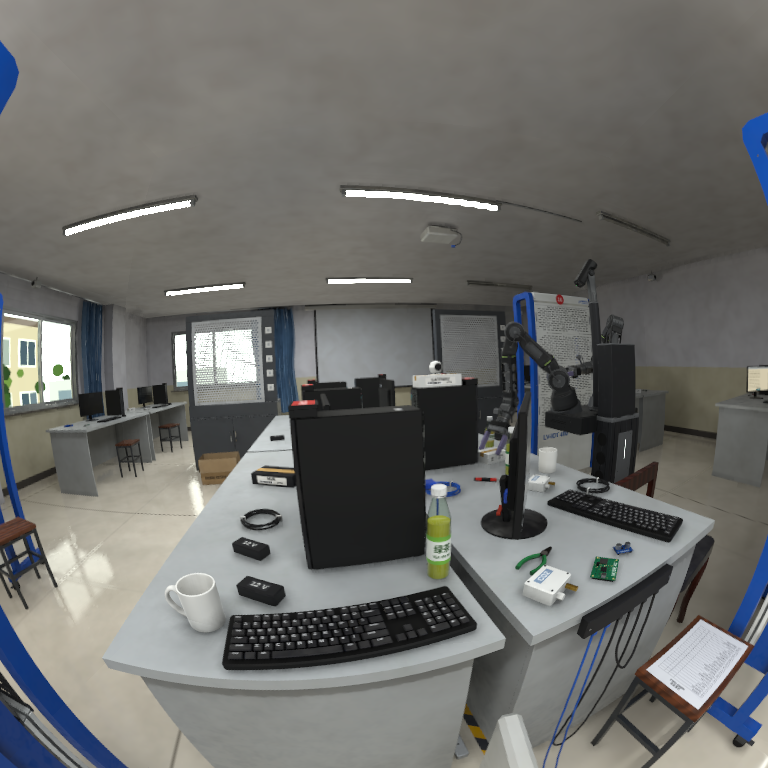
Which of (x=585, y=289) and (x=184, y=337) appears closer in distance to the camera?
(x=585, y=289)

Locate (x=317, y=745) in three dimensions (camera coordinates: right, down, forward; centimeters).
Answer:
(-14.3, 77.6, 40.3)

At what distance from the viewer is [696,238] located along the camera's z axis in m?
2.54

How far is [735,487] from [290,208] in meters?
4.97

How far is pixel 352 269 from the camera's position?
4.77 meters

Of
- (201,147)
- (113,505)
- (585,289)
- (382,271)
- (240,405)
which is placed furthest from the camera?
(585,289)

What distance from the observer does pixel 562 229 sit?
10.197 ft

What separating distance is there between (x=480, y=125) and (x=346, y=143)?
2.823 ft

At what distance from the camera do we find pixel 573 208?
2565 millimetres

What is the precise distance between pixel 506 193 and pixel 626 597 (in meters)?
2.94

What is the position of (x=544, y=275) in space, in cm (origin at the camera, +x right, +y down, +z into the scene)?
(277.2, -187.4, 511.8)

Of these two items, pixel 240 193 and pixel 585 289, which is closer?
pixel 240 193

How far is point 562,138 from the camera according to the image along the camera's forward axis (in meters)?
1.56

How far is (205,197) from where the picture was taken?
85.28 inches

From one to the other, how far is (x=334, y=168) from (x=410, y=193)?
0.70 meters

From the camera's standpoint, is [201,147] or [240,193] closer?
[201,147]

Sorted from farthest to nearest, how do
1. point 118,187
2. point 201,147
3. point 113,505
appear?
point 113,505
point 118,187
point 201,147

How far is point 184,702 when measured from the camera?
0.35m

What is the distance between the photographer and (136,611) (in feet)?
1.44

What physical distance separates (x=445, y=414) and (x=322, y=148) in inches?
72.87

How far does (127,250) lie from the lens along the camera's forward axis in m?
2.75

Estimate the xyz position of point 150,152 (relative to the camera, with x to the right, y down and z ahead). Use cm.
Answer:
(-149.3, -148.1, 140.2)

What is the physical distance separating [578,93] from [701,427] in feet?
16.55
